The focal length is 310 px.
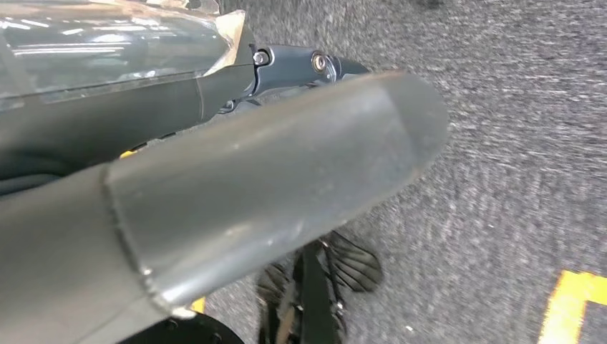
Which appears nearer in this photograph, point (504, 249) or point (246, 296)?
point (504, 249)

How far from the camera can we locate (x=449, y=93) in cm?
55.2

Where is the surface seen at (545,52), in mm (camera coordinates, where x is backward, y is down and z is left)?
(-493, -196, -389)

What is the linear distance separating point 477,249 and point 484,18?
1.321 feet

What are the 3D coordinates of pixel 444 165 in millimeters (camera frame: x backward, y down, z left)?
(-566, -16, -258)

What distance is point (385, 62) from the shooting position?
0.59m

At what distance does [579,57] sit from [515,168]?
0.621 feet

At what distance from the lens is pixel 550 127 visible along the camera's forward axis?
1.639 ft

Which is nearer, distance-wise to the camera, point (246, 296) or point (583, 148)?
point (583, 148)

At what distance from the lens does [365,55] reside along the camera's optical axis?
602 mm

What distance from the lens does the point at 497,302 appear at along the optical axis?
552mm

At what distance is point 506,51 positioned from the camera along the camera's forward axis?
1.683 feet

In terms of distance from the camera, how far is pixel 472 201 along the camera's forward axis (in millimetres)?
554

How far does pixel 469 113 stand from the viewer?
54.2cm

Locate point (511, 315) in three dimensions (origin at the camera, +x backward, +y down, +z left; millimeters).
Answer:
(-545, 251, -370)

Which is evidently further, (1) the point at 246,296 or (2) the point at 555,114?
(1) the point at 246,296

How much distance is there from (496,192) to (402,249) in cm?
19.6

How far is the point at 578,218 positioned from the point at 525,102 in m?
0.21

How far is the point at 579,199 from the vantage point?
0.49m

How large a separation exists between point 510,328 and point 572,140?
13.42 inches

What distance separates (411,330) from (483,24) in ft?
1.91
